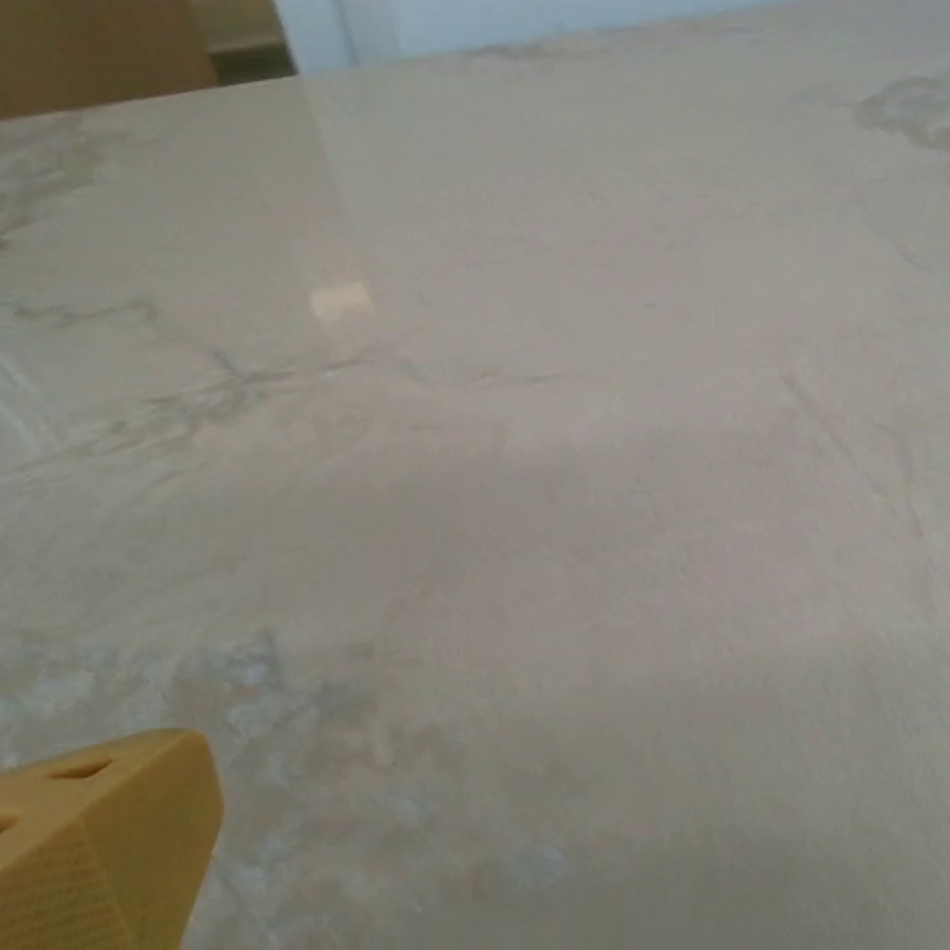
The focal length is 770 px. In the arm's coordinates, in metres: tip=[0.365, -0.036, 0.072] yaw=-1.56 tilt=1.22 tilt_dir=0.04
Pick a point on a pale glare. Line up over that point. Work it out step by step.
Pale glare: pixel (337, 301)
Spot straight below the gripper: (615, 892)
Offset right in the picture ≈ -0.090 m
Offset up in the picture ≈ 0.182 m
Picture right, in the arm's axes = (cos(yaw), sin(yaw)) = (cos(-1.56), sin(-1.56)) = (0.011, -1.000)
Picture up, in the arm's axes = (-sin(yaw), cos(yaw)) = (1.000, 0.011)
Move = offset right · picture right + offset up · picture up = -0.090 · (0.011, -1.000) + 0.182 · (1.000, 0.011) = (0.181, 0.092) m
Target = tip + move = (0.365, -0.036) + (0.181, 0.092) = (0.546, 0.056) m
Length of the move = √(0.181² + 0.092²) = 0.203 m
Lined up before moving (within 0.02 m)? 0.203 ≥ 0.02, so no
